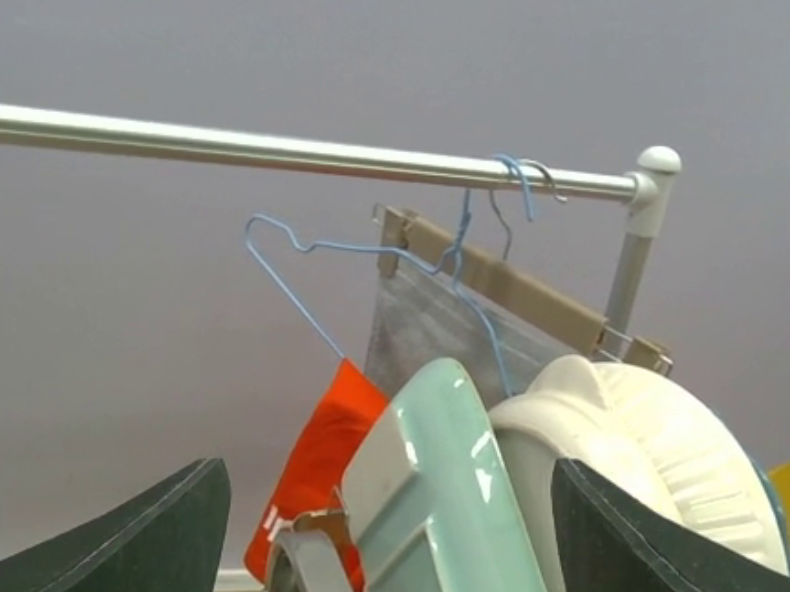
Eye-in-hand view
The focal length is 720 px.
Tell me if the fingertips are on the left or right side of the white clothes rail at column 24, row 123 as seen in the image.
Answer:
right
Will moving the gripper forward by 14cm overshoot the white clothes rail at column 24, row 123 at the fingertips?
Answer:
No
